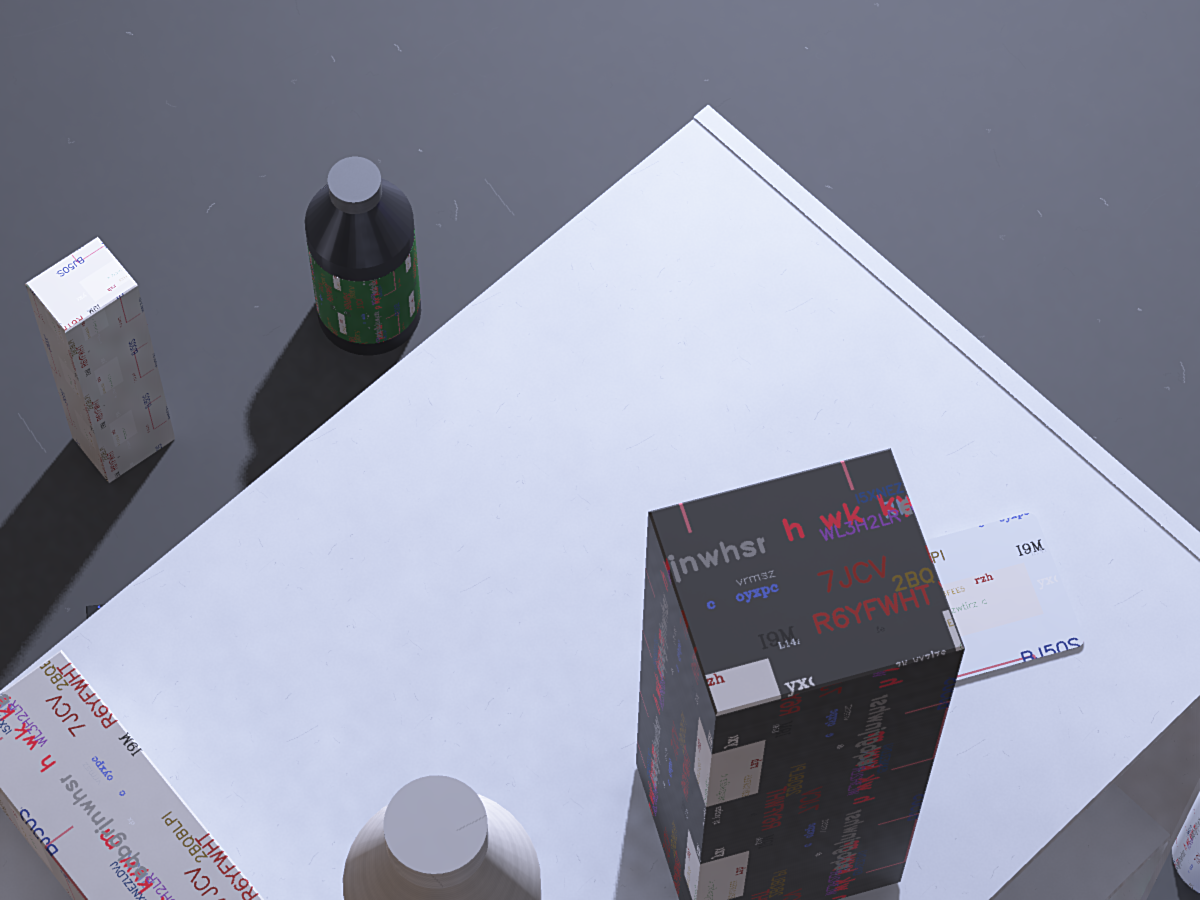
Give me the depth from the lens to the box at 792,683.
35.9 inches.
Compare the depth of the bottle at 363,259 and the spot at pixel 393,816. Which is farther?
The bottle at 363,259.
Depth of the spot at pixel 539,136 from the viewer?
79.1 inches.
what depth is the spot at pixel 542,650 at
44.7 inches.
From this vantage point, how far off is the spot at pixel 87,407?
71.4 inches.
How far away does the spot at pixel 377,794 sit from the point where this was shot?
43.8 inches.
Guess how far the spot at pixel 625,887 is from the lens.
43.2 inches.
